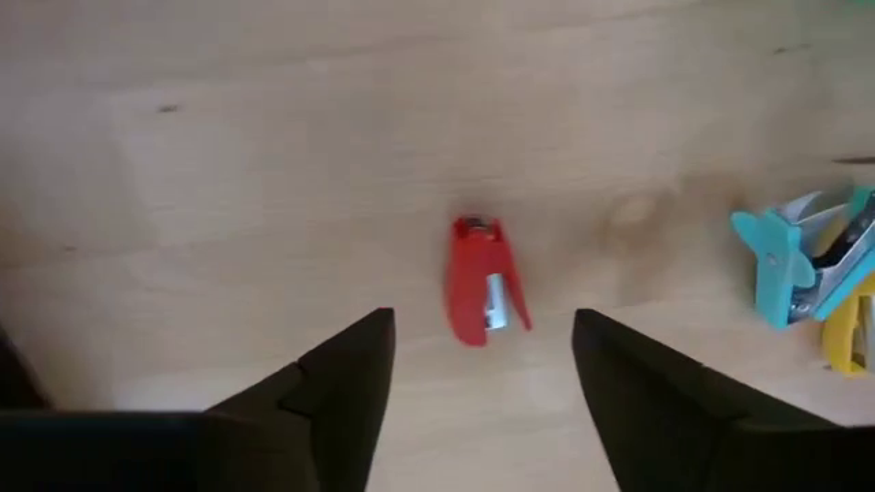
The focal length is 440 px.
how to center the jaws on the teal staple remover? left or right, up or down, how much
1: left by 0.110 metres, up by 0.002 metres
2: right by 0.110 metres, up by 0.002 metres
2
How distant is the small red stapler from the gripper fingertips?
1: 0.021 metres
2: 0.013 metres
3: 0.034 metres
3
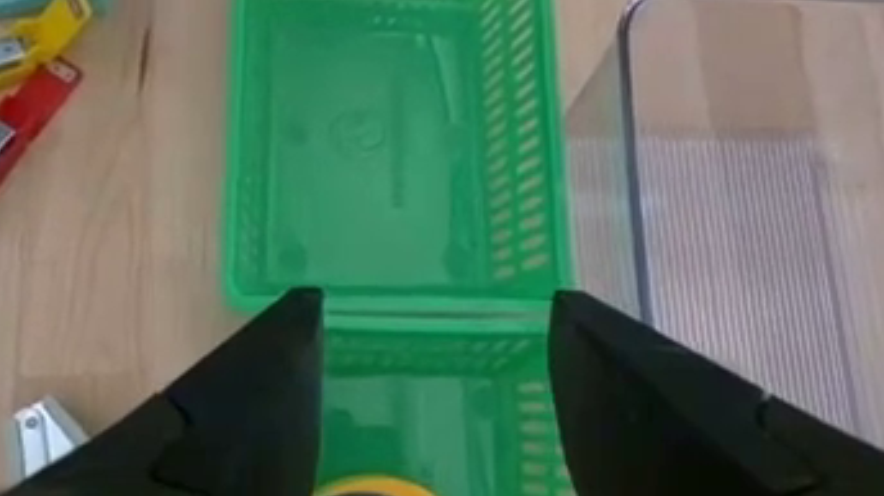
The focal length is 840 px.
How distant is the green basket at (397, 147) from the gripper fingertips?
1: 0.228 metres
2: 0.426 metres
1
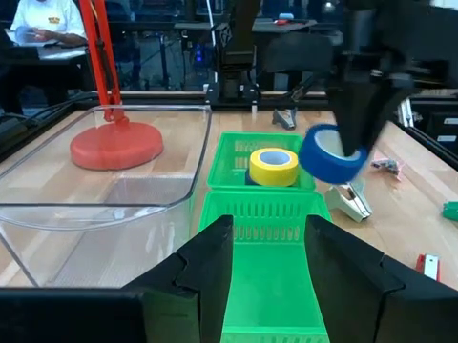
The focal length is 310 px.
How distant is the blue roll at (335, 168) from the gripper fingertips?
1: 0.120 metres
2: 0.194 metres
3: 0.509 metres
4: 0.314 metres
2
